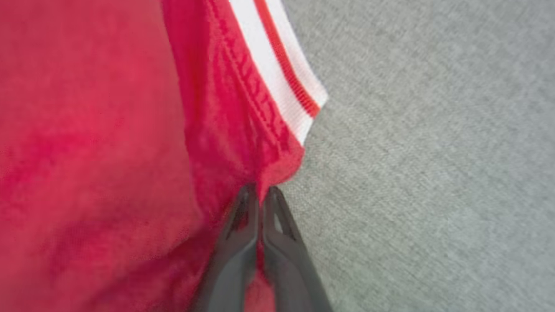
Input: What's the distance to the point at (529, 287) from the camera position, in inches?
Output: 4.6 inches.
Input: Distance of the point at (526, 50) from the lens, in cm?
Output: 11.9 centimeters.
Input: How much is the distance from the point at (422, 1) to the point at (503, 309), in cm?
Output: 11.6 centimeters.
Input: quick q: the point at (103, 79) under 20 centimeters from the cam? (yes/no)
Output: Yes.
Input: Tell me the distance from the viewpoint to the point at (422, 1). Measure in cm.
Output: 11.3 centimeters.
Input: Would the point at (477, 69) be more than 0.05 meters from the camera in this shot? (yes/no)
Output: Yes.
